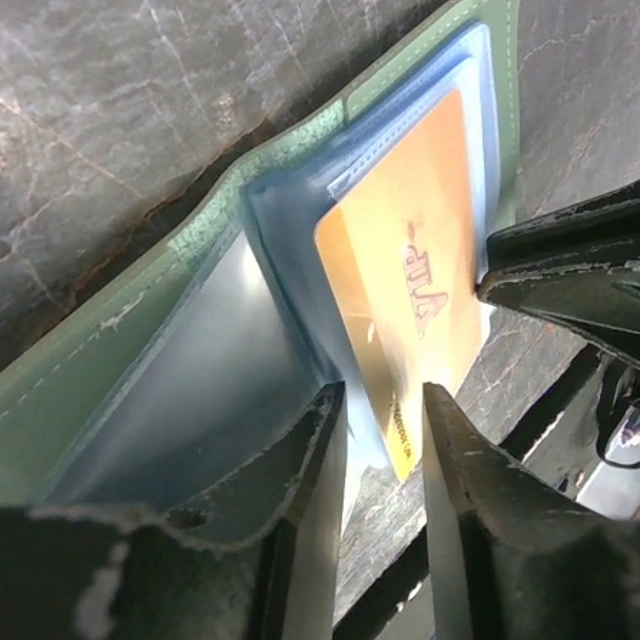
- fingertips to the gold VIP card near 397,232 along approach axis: 1.7 centimetres
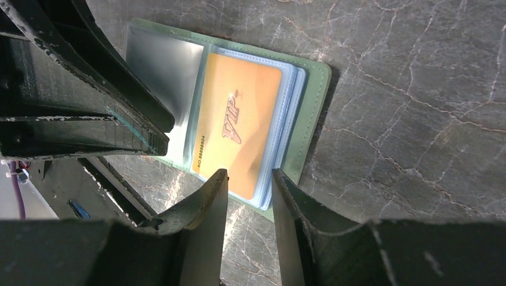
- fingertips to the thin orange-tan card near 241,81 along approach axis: 5.0 centimetres
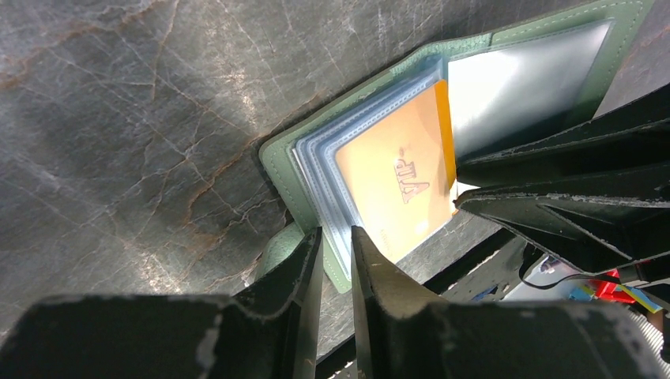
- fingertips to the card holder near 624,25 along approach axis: 6.2 centimetres
